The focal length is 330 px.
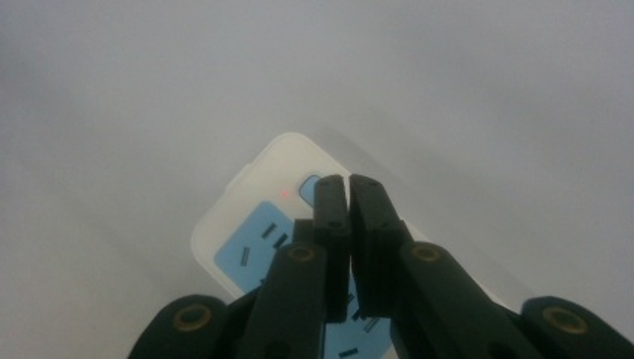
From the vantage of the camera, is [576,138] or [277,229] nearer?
[277,229]

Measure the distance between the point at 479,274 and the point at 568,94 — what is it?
103mm

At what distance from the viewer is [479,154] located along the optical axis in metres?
0.164

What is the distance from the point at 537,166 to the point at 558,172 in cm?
1.0

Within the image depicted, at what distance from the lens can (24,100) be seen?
0.182 meters

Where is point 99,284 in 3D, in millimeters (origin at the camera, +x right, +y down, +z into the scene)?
(-112, 55, 167)

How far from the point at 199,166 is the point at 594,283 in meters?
0.203

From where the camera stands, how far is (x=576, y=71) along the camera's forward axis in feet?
0.546

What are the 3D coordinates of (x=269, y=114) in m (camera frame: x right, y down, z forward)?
(-0.025, -0.035, 0.174)

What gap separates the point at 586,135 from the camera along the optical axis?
0.162m

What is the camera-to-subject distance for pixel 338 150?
6.66 inches

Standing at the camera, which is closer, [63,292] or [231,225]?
[231,225]

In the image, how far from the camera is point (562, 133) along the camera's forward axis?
16.3cm

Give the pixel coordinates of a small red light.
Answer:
(286, 195)

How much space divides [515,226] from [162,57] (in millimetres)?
207

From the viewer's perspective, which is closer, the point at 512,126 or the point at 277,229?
the point at 277,229

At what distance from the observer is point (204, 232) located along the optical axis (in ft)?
0.453

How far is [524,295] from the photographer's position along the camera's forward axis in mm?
154
